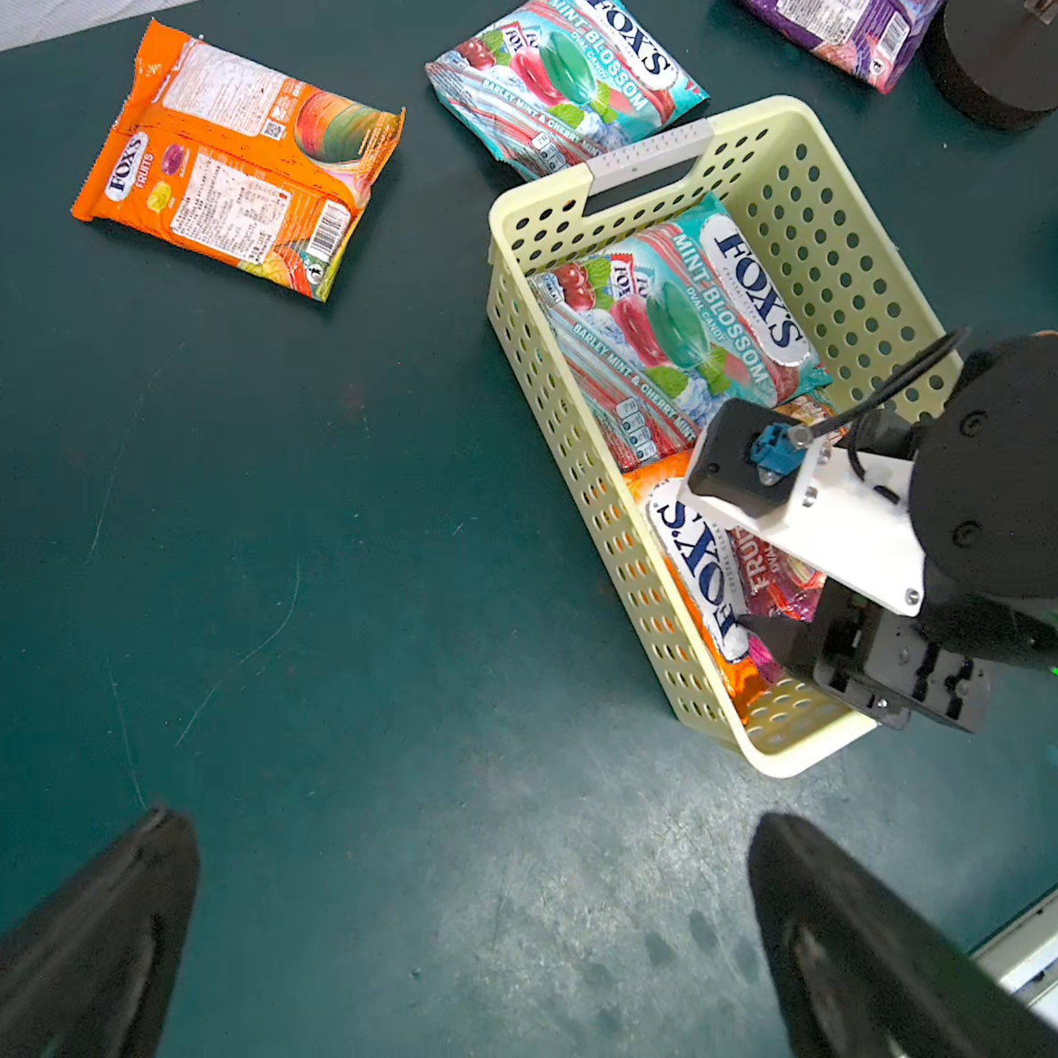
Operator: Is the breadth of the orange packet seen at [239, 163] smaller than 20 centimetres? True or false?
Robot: true
